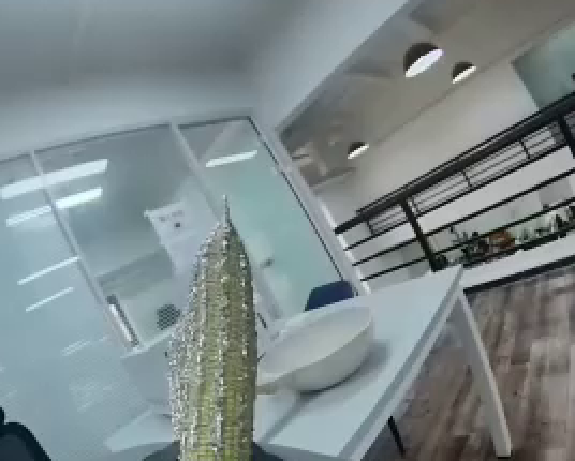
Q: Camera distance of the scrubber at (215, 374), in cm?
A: 8
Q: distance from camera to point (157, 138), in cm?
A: 231
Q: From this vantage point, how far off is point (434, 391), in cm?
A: 164
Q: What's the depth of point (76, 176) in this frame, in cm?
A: 179
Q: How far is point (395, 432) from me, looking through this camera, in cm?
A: 132
